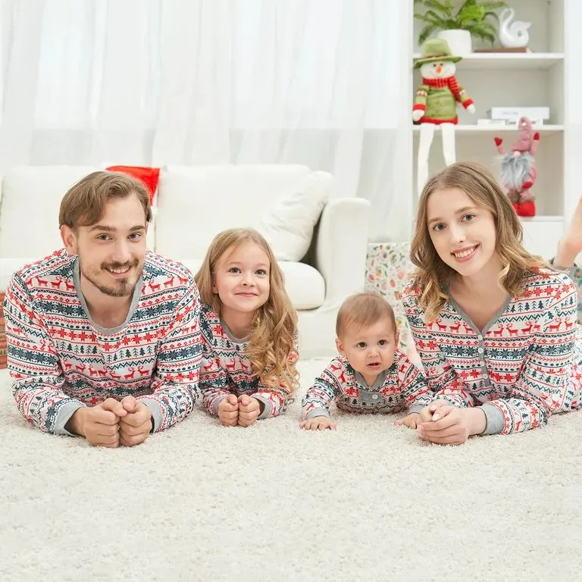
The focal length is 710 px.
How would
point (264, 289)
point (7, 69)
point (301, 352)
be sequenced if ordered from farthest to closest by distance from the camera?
point (7, 69)
point (301, 352)
point (264, 289)

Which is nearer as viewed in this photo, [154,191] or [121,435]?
[121,435]

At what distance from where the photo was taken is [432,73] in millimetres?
3754

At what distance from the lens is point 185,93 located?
3688mm

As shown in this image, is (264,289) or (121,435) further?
(264,289)

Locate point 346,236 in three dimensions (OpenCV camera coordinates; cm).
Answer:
(21, -21, 271)

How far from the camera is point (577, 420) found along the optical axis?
1.61 m

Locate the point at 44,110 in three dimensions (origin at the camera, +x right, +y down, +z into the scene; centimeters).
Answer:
(-126, -92, 365)

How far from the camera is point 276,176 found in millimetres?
3162

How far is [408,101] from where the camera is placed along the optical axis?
12.5 ft

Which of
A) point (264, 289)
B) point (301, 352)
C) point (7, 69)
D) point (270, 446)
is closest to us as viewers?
point (270, 446)

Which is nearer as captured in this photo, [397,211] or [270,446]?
[270,446]

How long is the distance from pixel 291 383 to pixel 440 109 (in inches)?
97.6

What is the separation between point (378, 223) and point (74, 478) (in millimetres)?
2889

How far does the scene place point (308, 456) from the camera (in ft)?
4.33

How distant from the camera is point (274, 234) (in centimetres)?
283

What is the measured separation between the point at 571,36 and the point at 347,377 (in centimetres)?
300

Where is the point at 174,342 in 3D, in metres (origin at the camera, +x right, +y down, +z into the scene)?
(-0.25, 0.11, 1.57)

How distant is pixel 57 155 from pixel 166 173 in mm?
812

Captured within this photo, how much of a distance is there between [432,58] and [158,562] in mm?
3365

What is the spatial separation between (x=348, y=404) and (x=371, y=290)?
126 centimetres

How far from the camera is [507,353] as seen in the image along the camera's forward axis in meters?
1.56

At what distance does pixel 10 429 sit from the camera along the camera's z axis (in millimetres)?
1507
